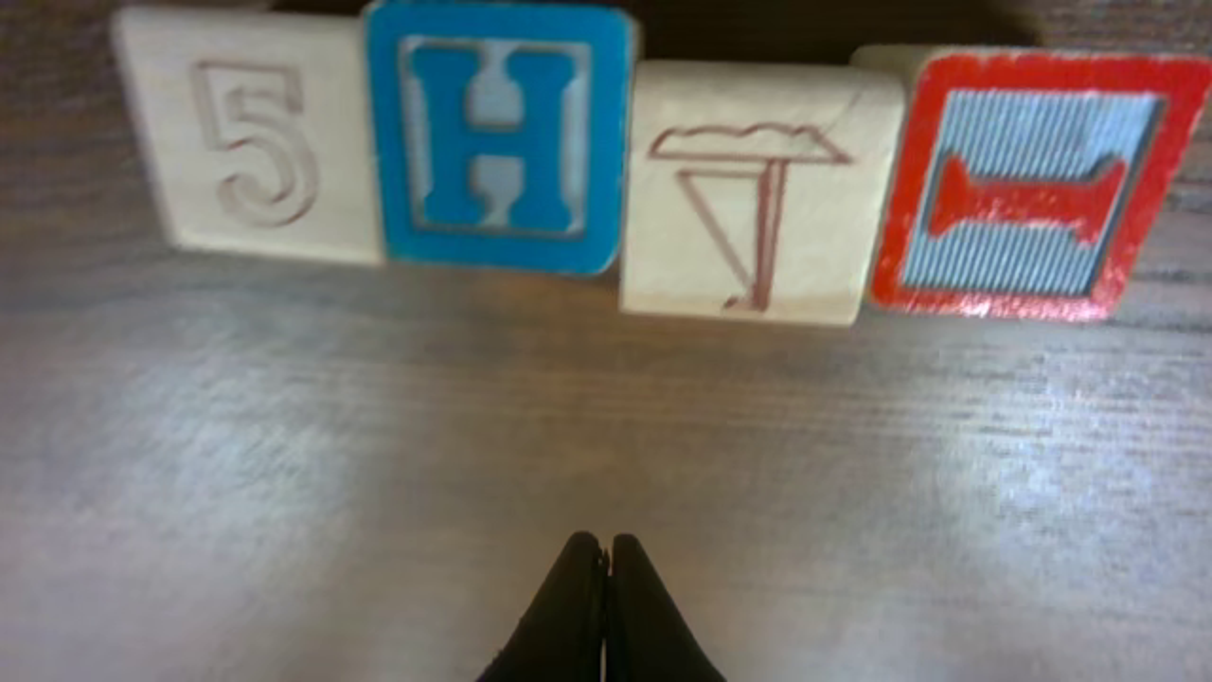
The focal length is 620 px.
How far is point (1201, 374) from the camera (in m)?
0.11
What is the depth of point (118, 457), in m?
0.14
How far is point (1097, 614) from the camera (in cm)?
13.4
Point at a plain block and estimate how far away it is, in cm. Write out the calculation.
Position in the image: (764, 139)
Endpoints: (629, 183), (883, 199)
Apparent size = √((883 − 629)² + (199 − 183)²) = 255 px
True size ≈ 3.0 cm
Depth = focal length × true size ÷ apparent size = 620 × 3.0 ÷ 255 = 7.3 cm
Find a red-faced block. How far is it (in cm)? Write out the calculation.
Position in the image: (1046, 133)
Endpoints: (1021, 318), (1032, 51)
Apparent size = √((1032 − 1021)² + (318 − 51)²) = 267 px
True size ≈ 3.2 cm
Depth = focal length × true size ÷ apparent size = 620 × 3.2 ÷ 267 = 7.4 cm
